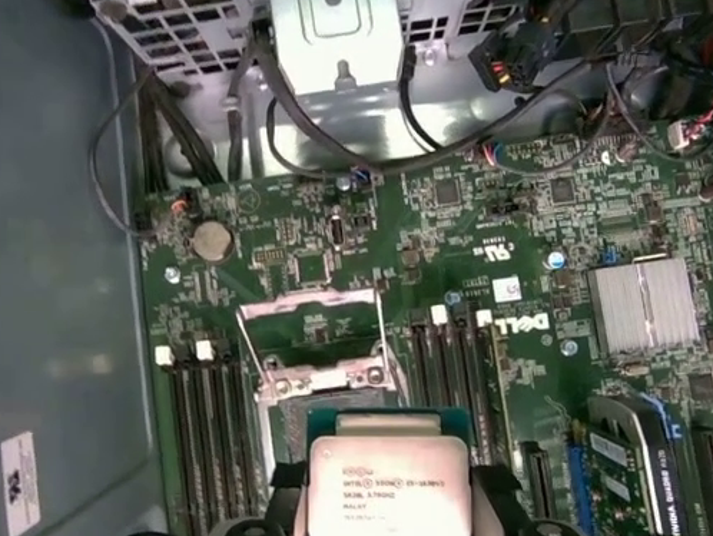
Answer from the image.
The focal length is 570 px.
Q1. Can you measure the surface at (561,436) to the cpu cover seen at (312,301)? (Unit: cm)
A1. about 14.0 centimeters

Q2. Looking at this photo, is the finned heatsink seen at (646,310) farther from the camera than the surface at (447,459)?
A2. yes

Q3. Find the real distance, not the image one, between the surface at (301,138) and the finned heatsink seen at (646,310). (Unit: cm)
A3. about 19.5 centimeters

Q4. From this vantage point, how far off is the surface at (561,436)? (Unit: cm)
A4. about 28.2 centimeters

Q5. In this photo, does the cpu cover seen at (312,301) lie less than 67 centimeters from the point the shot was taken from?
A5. yes

